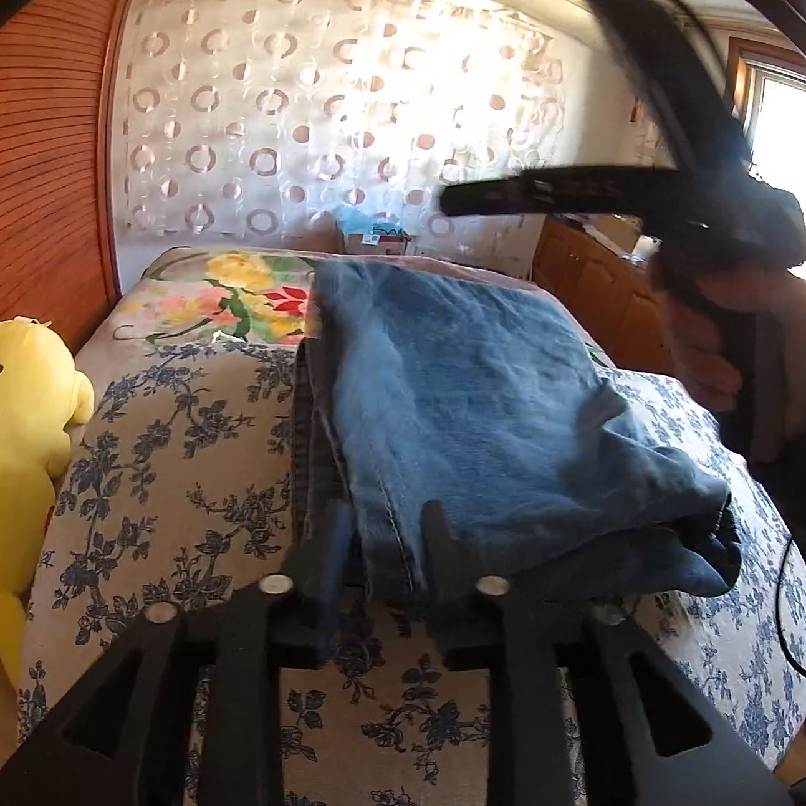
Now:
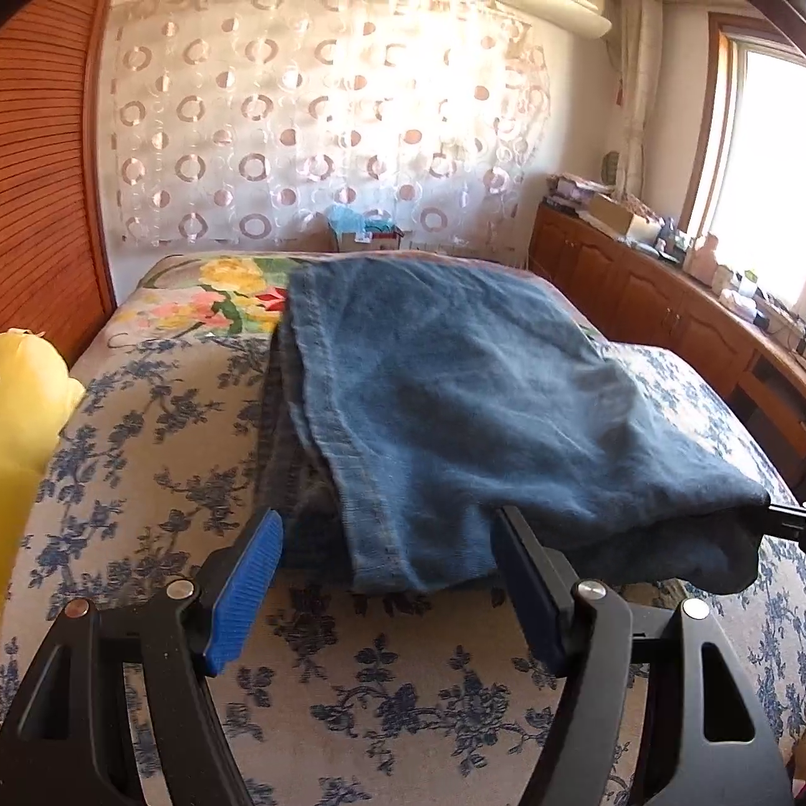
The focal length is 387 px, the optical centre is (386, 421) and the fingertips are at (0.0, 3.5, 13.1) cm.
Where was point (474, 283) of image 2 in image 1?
[491, 303]
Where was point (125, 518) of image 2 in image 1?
[158, 538]
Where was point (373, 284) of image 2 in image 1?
[397, 294]
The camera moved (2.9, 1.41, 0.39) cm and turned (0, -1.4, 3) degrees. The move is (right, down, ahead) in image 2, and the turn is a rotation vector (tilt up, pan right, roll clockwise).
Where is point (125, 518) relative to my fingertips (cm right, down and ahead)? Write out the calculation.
Same point in image 1: (158, 538)
Lens distortion: too large to triangulate
Depth ≈ 16.8 cm
Right of the camera ≈ -14.0 cm
Down from the camera ≈ 5.2 cm
From the fingertips = (right, down, depth) - fingertips = (-14.0, 5.2, 16.8) - (0.0, 3.5, 13.1) = (-14.0, 1.7, 3.7) cm
Between the fingers? no
